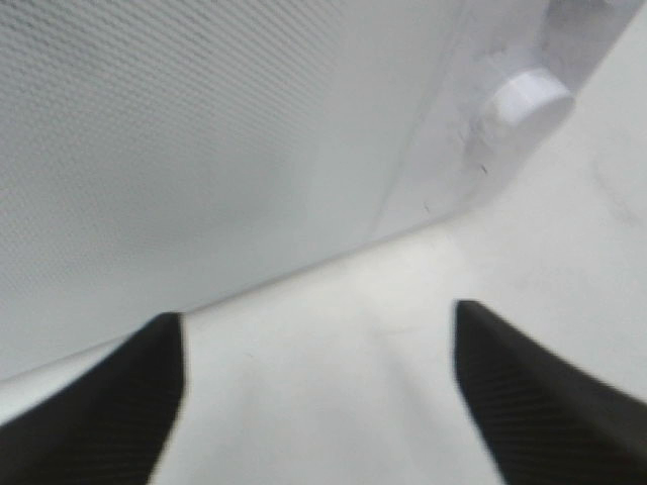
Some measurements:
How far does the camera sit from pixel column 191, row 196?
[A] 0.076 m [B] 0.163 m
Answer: B
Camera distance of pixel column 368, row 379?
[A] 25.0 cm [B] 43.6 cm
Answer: A
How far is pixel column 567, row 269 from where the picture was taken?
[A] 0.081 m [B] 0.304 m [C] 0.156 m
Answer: B
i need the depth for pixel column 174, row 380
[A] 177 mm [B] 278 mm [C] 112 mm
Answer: C
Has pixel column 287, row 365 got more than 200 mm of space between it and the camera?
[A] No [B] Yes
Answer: B
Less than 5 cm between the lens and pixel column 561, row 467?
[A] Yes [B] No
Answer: B
